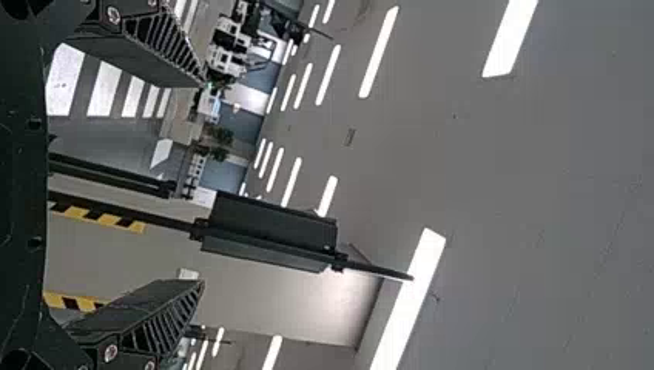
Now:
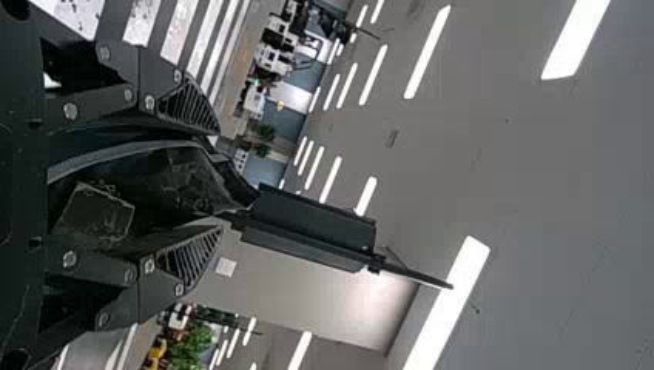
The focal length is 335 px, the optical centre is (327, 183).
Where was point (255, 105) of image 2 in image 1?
[209, 108]
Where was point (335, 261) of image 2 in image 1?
[298, 263]
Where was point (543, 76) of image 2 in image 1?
[484, 74]
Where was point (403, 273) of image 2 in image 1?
[366, 269]
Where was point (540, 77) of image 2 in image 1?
[481, 75]
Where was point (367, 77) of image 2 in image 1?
[323, 77]
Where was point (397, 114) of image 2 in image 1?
[353, 113]
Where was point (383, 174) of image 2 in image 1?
[343, 174]
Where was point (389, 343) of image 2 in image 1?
[358, 337]
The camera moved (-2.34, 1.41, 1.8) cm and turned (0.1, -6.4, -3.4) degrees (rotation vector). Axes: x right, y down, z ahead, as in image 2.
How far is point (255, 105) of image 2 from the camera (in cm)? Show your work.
Same point in image 1: (209, 108)
Lens distortion: small
With the camera's turn undone = (209, 108) rotated by (-0.1, 6.4, 3.4) degrees = (254, 105)
Disparity in x = 254 − 255 = -1 px, too small to triangulate
Depth ≈ 845.2 cm
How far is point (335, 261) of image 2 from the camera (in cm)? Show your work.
Same point in image 1: (298, 263)
Lens distortion: small
With the camera's turn undone = (298, 263) rotated by (-0.1, 6.4, 3.4) degrees = (331, 263)
Disparity in x = 331 − 335 = -4 px, too small to triangulate
Depth ≈ 184.7 cm
